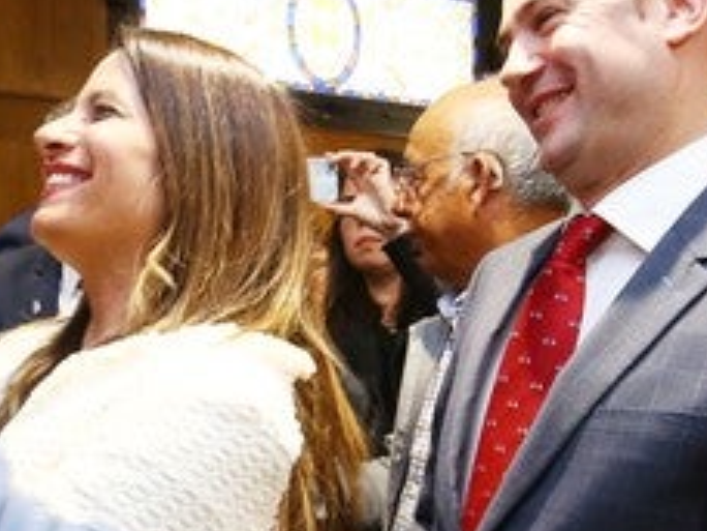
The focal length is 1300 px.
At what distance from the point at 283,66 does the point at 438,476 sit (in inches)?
172

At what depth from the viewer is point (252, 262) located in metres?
1.41

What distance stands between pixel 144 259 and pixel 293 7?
4361 millimetres

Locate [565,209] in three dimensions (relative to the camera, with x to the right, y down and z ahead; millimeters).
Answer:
(372, -98, 2431)

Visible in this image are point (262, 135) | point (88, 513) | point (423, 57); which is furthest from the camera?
point (423, 57)

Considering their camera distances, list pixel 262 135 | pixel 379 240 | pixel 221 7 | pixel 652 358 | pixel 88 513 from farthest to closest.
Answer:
1. pixel 221 7
2. pixel 379 240
3. pixel 262 135
4. pixel 652 358
5. pixel 88 513

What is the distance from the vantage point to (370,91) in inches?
238

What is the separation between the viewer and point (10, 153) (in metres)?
4.68

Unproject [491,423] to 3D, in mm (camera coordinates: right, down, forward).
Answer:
(140, 165, 1387)

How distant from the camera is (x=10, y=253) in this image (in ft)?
9.67

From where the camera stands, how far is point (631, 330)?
1228mm

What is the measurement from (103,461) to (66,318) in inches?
21.9

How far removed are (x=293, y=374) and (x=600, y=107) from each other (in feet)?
1.39

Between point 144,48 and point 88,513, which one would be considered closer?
point 88,513

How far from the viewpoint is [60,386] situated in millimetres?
1231

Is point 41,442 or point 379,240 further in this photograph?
point 379,240

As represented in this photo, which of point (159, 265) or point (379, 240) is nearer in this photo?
point (159, 265)

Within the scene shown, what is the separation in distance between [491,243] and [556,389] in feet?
3.76

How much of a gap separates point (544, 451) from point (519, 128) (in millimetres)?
1227

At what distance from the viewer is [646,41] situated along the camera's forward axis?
1.38 m

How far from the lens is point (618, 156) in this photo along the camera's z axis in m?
1.38

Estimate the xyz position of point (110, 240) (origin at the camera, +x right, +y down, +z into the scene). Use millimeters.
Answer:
(-268, -28, 1419)

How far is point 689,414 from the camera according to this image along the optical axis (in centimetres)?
116
